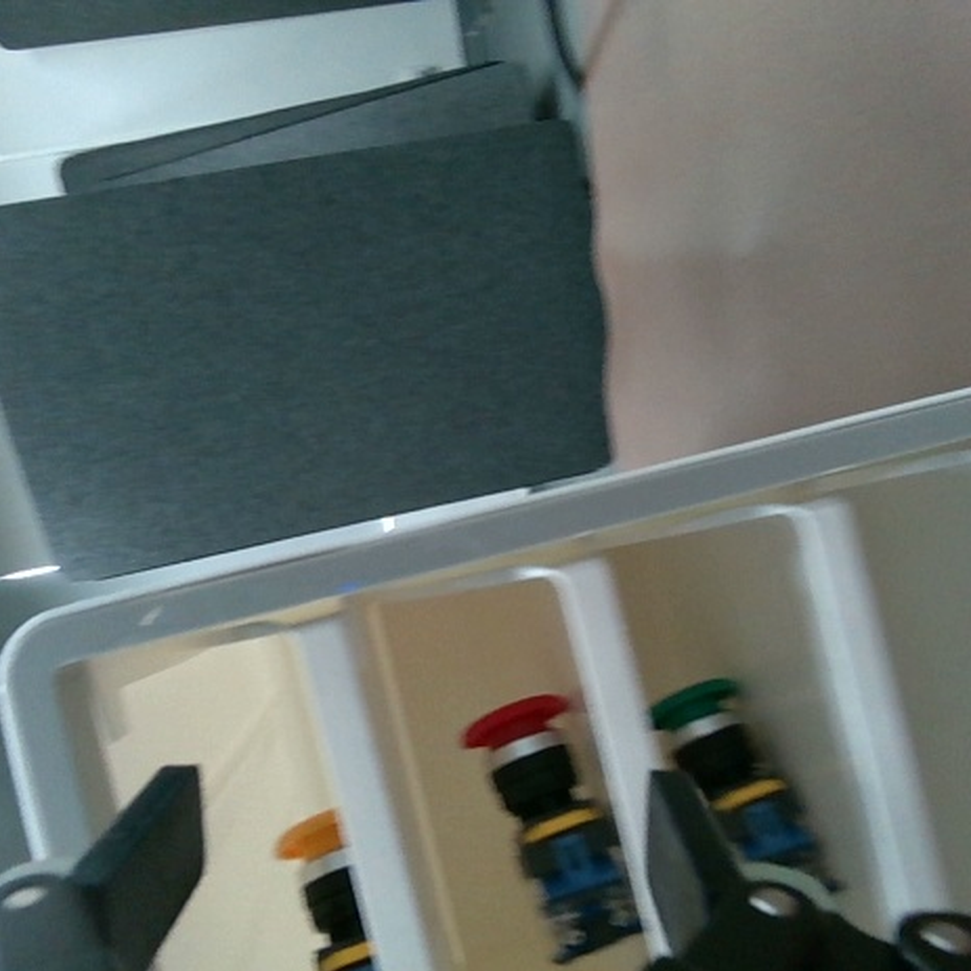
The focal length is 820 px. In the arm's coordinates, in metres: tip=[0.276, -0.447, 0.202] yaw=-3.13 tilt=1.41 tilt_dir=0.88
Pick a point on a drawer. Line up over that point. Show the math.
Drawer: at (531, 514)
Spot straight below the gripper: right of the picture
Gap right in the picture ≈ -0.062 m
Gap up in the picture ≈ 0.007 m
Picture right, in the arm's axes = (cos(yaw), sin(yaw)) = (cos(-3.13), sin(-3.13)) = (-1.000, -0.012)
Picture up, in the arm's axes = (-sin(yaw), cos(yaw)) = (0.012, -1.000)
Move = gap right × picture right + gap up × picture up = -0.062 × (-1.000, -0.012) + 0.007 × (0.012, -1.000) = (0.062, -0.006) m
New position = tip + move = (0.276, -0.447) + (0.062, -0.006) = (0.338, -0.453) m
Distance to move = √(0.062² + (-0.006)²) = 0.062 m
Lined up to begin with (within 0.02 m)? 0.062 ≥ 0.02, so no
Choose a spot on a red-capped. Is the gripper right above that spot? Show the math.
Red-capped: at (523, 766)
Spot straight below the gripper: right of the picture
Gap right in the picture ≈ -0.034 m
Gap up in the picture ≈ -0.095 m
Picture right, in the arm's axes = (cos(yaw), sin(yaw)) = (cos(-3.13), sin(-3.13)) = (-1.000, -0.012)
Picture up, in the arm's axes = (-sin(yaw), cos(yaw)) = (0.012, -1.000)
Move = gap right × picture right + gap up × picture up = -0.034 × (-1.000, -0.012) + (-0.095) × (0.012, -1.000) = (0.033, 0.095) m
New position = tip + move = (0.276, -0.447) + (0.033, 0.095) = (0.309, -0.352) m
Distance to move = √(0.033² + 0.095²) = 0.101 m
Lined up (within 0.02 m)? 0.101 ≥ 0.02, so no
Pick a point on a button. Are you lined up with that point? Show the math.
Button: at (315, 850)
Spot straight below the gripper: right of the picture
Gap right in the picture ≈ -0.026 m
Gap up in the picture ≈ -0.095 m
Picture right, in the arm's axes = (cos(yaw), sin(yaw)) = (cos(-3.13), sin(-3.13)) = (-1.000, -0.012)
Picture up, in the arm's axes = (-sin(yaw), cos(yaw)) = (0.012, -1.000)
Move = gap right × picture right + gap up × picture up = -0.026 × (-1.000, -0.012) + (-0.095) × (0.012, -1.000) = (0.025, 0.095) m
New position = tip + move = (0.276, -0.447) + (0.025, 0.095) = (0.301, -0.352) m
Distance to move = √(0.025² + 0.095²) = 0.098 m
Lined up (within 0.02 m)? 0.098 ≥ 0.02, so no
